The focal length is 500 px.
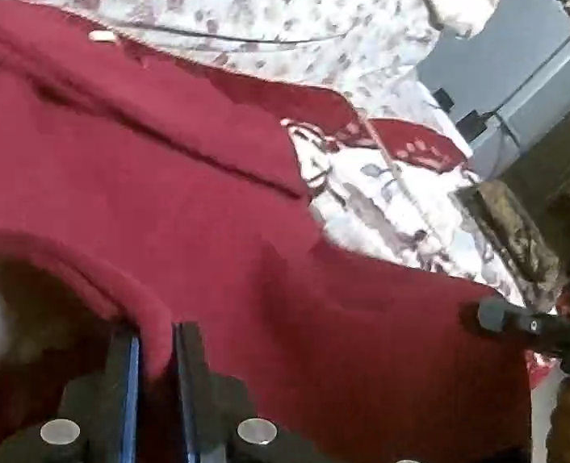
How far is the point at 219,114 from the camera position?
453 mm

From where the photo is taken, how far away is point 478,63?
1.244m

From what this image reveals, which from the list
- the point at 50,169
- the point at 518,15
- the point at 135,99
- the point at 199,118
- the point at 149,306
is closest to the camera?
the point at 149,306

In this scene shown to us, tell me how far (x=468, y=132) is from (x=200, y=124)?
857 millimetres

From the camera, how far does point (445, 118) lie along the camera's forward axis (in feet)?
3.628

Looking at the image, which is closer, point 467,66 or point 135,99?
point 135,99

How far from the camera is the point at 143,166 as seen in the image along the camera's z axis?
322 millimetres

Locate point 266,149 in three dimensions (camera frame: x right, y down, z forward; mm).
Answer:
(-16, -77, 467)

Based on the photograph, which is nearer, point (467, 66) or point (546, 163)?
point (467, 66)

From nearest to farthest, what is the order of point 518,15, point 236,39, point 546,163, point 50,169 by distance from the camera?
point 50,169, point 236,39, point 518,15, point 546,163

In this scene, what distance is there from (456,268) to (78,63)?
1.797ft

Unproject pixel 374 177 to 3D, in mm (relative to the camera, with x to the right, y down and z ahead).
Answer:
(133, -77, 725)

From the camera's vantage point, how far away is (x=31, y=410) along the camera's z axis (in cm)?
18.7

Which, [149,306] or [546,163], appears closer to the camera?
[149,306]

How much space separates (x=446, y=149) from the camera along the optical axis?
86.7cm

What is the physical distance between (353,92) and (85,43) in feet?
1.932

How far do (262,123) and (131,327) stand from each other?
0.397 meters

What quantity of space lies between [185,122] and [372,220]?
0.324 meters

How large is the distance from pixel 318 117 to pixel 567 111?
1.319 meters

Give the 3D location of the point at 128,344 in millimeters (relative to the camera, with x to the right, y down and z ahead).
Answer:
(-40, 30, 123)

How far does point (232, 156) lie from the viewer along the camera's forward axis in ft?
1.345

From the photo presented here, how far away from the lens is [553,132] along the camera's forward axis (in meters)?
1.654

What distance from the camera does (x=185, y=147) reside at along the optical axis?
0.369m
